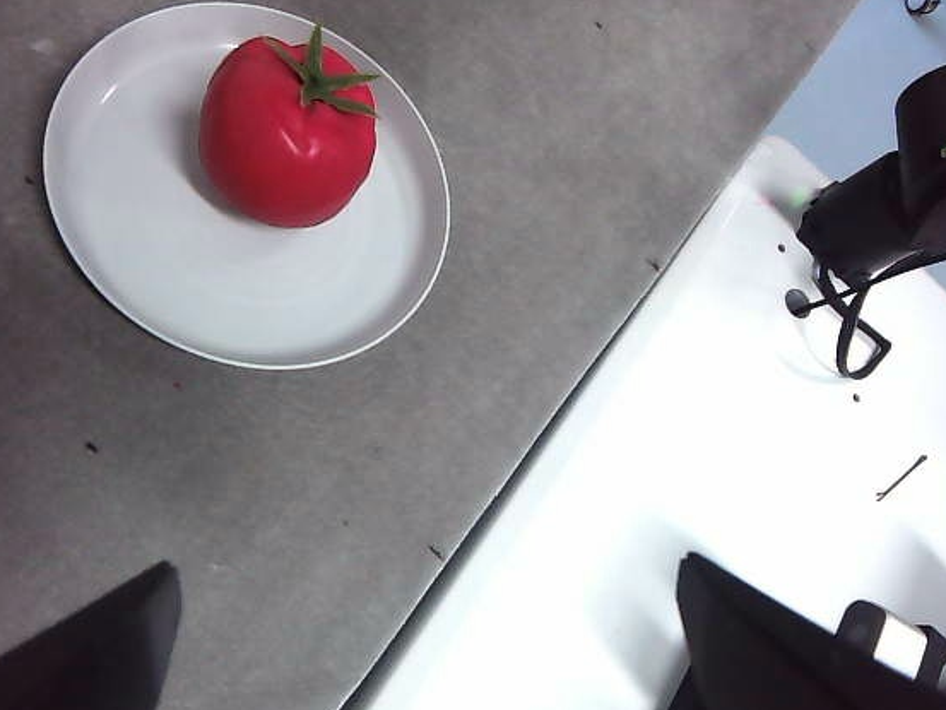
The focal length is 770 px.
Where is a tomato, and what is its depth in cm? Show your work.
Pixel: (288, 134)
Endpoints: (287, 45), (287, 226)
Size in pixels = 226 - 45 = 181 px
Physical size ≈ 7.5 cm
Distance from the camera = focal length × physical size / size in pixels = 770 × 7.5 / 181 = 31.9 cm
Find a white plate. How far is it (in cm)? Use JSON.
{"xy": [238, 289], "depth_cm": 36.2}
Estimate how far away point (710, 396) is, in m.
0.451
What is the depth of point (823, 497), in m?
0.462
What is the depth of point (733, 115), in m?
0.521
